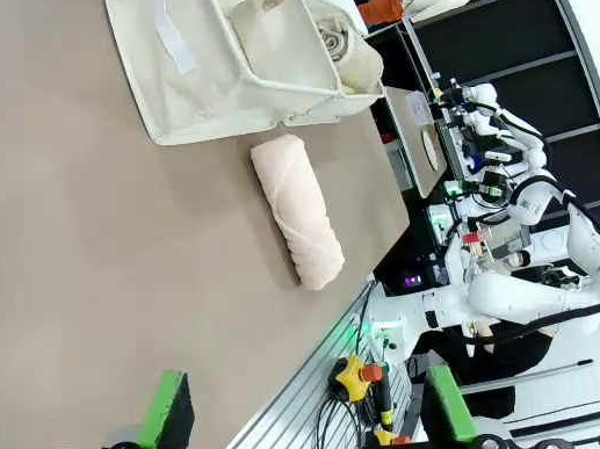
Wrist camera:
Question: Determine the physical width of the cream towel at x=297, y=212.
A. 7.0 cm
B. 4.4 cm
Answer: A. 7.0 cm

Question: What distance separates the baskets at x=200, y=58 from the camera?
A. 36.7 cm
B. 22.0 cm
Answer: A. 36.7 cm

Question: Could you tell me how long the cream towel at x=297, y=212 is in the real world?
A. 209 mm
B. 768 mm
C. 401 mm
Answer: A. 209 mm

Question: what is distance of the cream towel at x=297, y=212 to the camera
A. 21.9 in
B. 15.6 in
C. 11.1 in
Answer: A. 21.9 in

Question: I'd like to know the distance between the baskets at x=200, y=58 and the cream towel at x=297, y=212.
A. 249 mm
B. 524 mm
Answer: A. 249 mm

